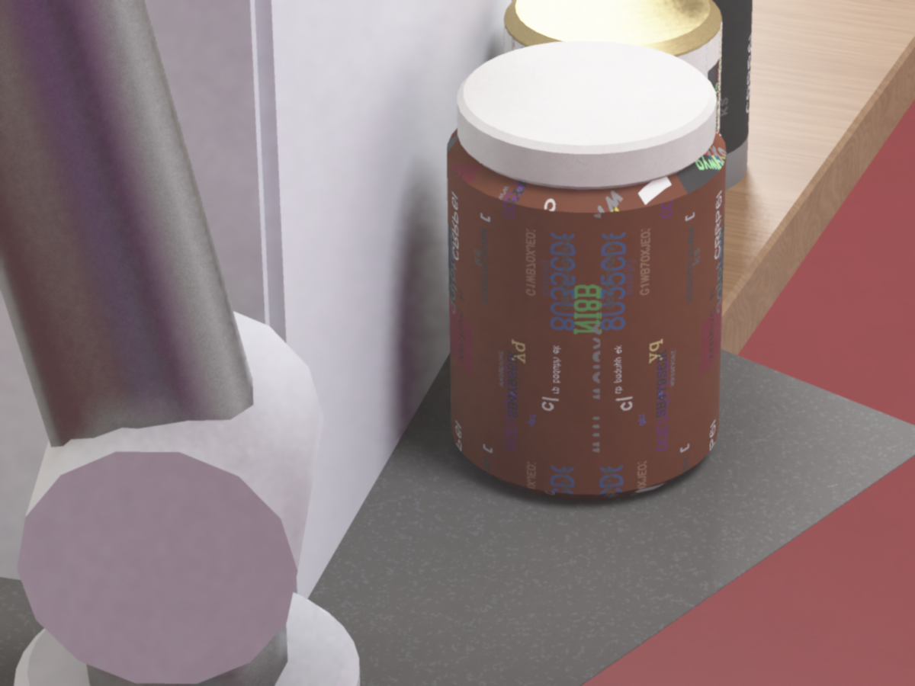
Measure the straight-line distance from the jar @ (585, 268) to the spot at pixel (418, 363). 11.2 centimetres
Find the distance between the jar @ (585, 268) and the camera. 103.9 centimetres
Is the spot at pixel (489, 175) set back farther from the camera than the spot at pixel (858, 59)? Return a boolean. false
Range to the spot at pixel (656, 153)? 103.0 centimetres
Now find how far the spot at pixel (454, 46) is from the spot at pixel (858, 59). 30.1 centimetres
